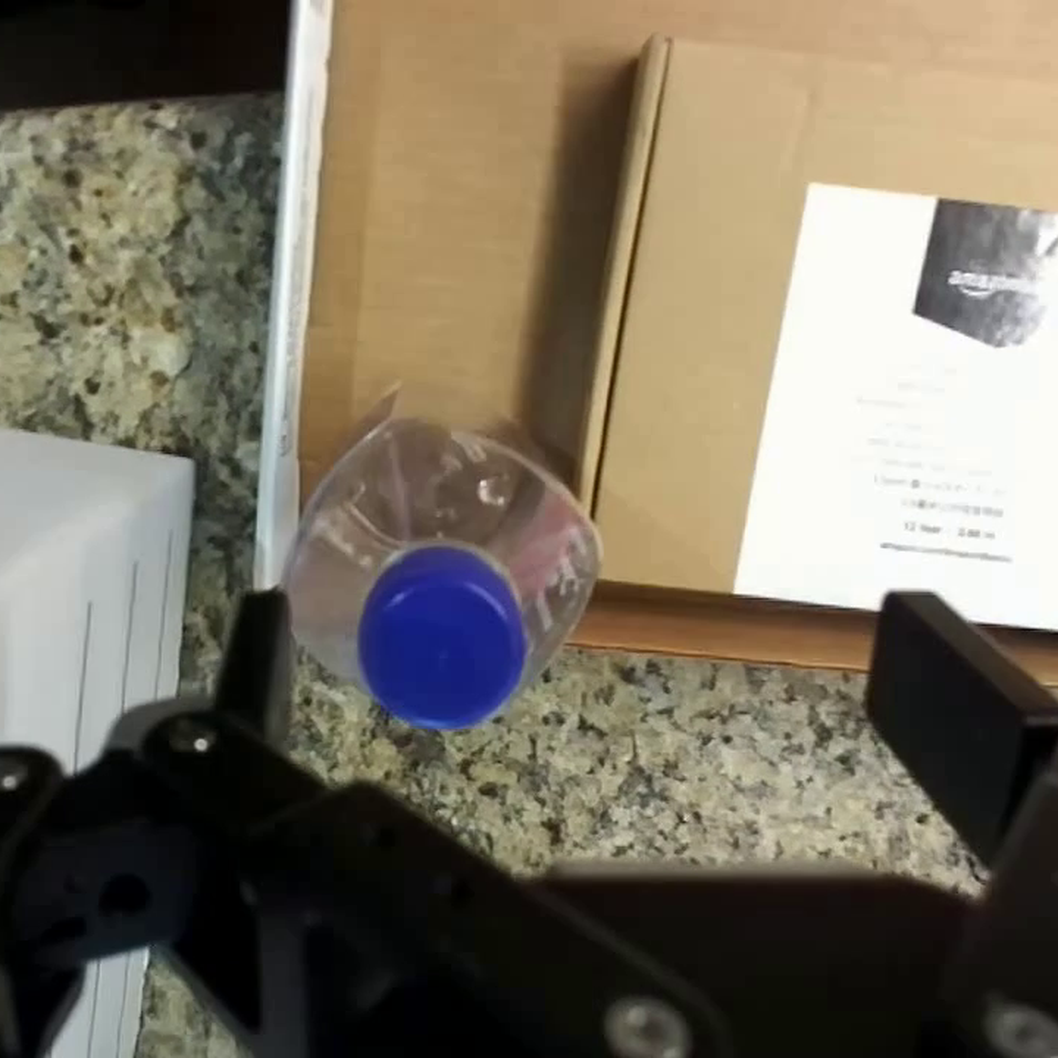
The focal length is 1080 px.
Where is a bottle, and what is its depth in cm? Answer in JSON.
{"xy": [444, 631], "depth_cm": 18.9}
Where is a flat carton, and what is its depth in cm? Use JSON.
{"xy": [983, 426], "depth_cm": 33.1}
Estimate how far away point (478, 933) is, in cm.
8.0
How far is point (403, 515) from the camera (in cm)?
22.1
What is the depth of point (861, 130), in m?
0.31
